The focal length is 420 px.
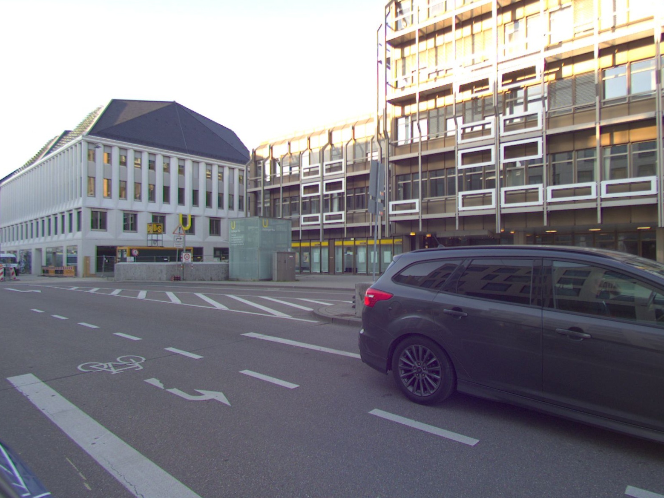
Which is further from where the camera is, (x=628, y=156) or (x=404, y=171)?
(x=404, y=171)

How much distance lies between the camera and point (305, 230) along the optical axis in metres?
37.0

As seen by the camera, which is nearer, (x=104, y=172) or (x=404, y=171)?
(x=404, y=171)

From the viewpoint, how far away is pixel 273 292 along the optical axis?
19473mm

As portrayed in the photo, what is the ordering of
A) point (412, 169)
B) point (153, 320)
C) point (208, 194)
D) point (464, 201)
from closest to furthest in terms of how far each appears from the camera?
point (153, 320) → point (464, 201) → point (412, 169) → point (208, 194)

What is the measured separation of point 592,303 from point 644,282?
94 cm

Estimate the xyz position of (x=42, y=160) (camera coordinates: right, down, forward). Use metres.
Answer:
(-36.66, -10.88, 54.85)

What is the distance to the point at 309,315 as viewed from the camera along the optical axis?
9928 mm

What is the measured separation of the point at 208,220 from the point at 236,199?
470 centimetres

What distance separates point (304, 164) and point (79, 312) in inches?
1341

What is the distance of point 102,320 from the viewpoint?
9.79 metres

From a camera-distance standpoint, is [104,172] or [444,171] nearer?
[444,171]

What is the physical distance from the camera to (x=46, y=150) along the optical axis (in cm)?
6029

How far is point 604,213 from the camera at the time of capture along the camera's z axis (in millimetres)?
21623

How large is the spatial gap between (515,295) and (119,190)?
46.8m

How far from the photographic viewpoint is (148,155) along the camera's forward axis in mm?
45780

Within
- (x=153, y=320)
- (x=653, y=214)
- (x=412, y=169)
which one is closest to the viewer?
(x=153, y=320)

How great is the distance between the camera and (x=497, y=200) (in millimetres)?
24003

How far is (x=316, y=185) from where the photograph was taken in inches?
1430

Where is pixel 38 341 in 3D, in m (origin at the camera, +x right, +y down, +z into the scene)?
(-4.99, 1.53, 7.40)

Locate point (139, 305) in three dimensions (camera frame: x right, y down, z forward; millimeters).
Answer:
(-5654, 1609, 12641)

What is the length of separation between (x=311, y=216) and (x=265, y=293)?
1857 centimetres

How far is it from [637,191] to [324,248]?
2344 cm
